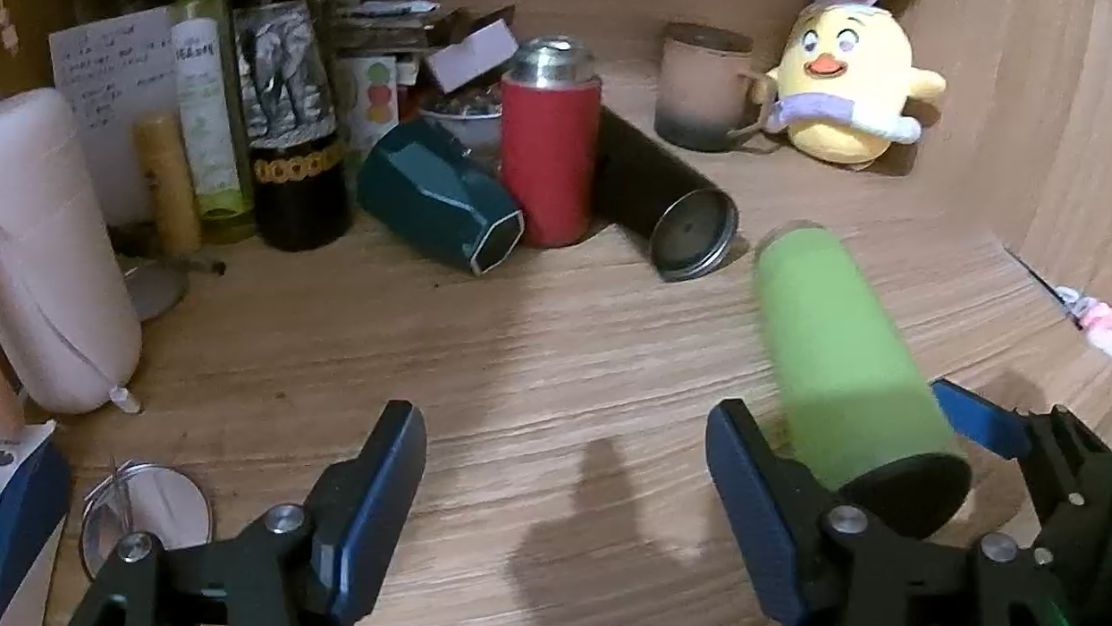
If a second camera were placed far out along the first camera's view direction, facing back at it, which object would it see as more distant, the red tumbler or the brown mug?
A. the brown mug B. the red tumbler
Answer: B.
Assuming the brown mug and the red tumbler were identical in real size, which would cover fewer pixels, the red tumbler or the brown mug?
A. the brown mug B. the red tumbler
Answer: A.
